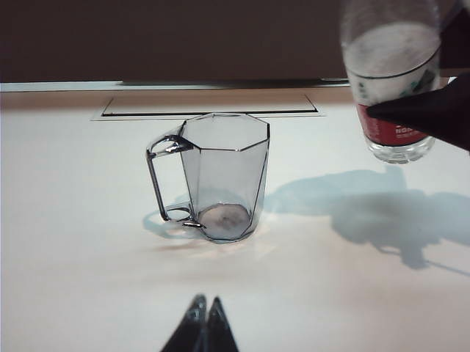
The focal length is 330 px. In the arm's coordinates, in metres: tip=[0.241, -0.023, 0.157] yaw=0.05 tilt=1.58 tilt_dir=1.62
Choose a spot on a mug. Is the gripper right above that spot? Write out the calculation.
Mug: pixel (229, 204)
Going straight down, the gripper lands: below the picture
Offset right in the picture ≈ -0.003 m
Offset up in the picture ≈ 0.177 m
Picture right, in the arm's axes = (cos(yaw), sin(yaw)) = (cos(0.05), sin(0.05)) = (0.999, 0.050)
Picture up, in the arm's axes = (-sin(yaw), cos(yaw)) = (-0.050, 0.999)
Move = offset right × picture right + offset up × picture up = -0.003 × (0.999, 0.050) + 0.177 × (-0.050, 0.999) = (-0.012, 0.177) m
Goal = tip + move = (0.241, -0.023) + (-0.012, 0.177) = (0.229, 0.154) m
Distance to move = √((-0.012)² + 0.177²) = 0.177 m
Lined up (within 0.02 m)? 0.177 ≥ 0.02, so no
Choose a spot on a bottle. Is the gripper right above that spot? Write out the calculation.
Bottle: pixel (405, 72)
Going straight down, the gripper lands: below the picture
Offset right in the picture ≈ 0.128 m
Offset up in the picture ≈ 0.187 m
Picture right, in the arm's axes = (cos(yaw), sin(yaw)) = (cos(0.05), sin(0.05)) = (0.999, 0.050)
Picture up, in the arm's axes = (-sin(yaw), cos(yaw)) = (-0.050, 0.999)
Move = offset right × picture right + offset up × picture up = 0.128 × (0.999, 0.050) + 0.187 × (-0.050, 0.999) = (0.119, 0.193) m
Goal = tip + move = (0.241, -0.023) + (0.119, 0.193) = (0.360, 0.170) m
Distance to move = √(0.119² + 0.193²) = 0.227 m
Lined up (within 0.02 m)? 0.227 ≥ 0.02, so no
